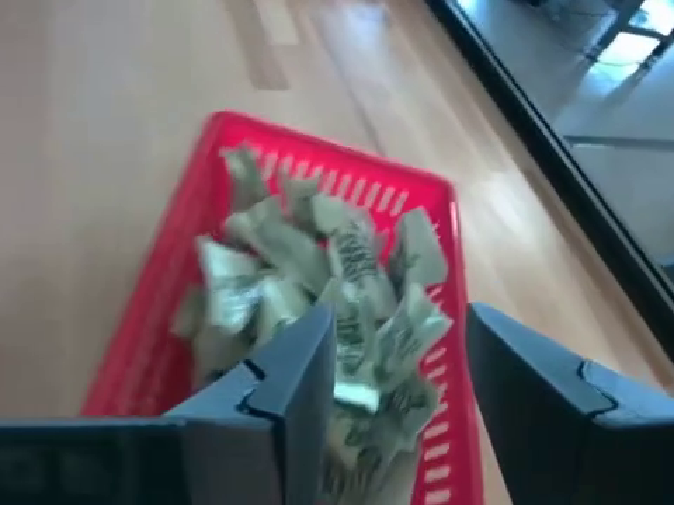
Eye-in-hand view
Q1. What lateral offset do the fingertips have to make up to be aligned with the red basket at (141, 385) in inches? Answer in JSON. Use signs: + is left.
A1. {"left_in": 3.1}

Q2. How far is the red basket in front of your fingers, counting only the direction they point in inches? Answer in JSON.
A2. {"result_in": 0.7}

Q3. How much do I need to move up or down, in my own frame, to center the gripper on the red basket in inches? Answer in JSON. Positive means up.
A3. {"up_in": -1.2}

